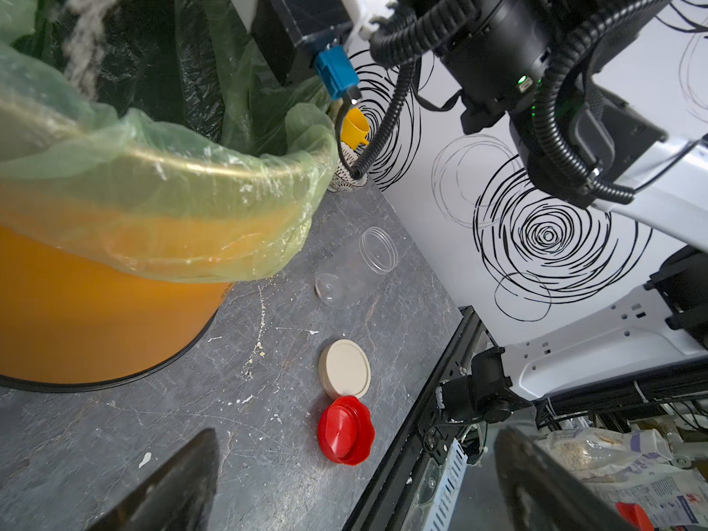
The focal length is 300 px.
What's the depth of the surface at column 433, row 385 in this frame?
53.6 centimeters
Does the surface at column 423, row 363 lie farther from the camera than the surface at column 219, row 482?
yes
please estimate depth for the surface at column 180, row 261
12.4 centimeters
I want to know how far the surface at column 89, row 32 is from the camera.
21.8 centimeters
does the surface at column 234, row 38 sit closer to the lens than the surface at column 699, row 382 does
yes
